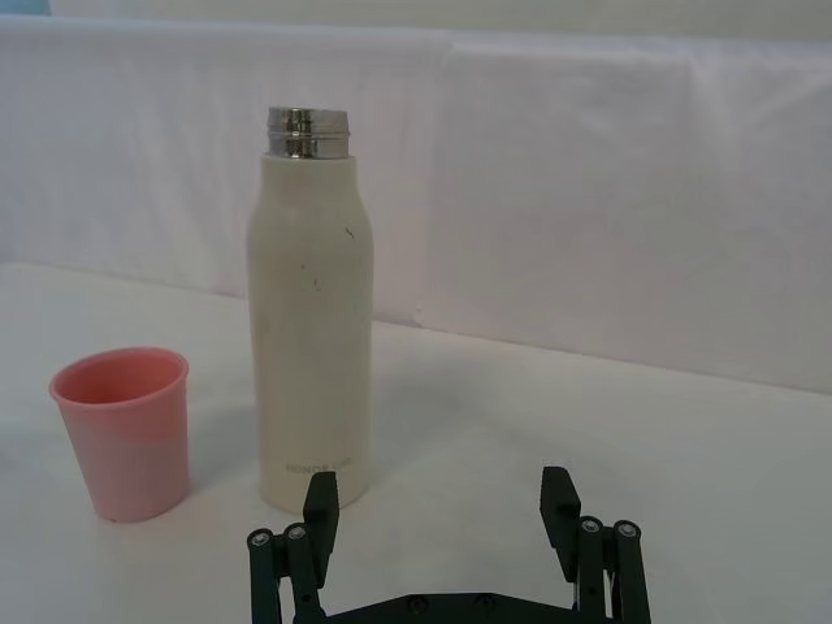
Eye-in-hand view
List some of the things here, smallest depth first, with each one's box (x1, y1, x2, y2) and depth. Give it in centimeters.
- cream metal bottle: [247, 108, 373, 512]; 25.2 cm
- pink plastic cup: [49, 347, 190, 523]; 26.0 cm

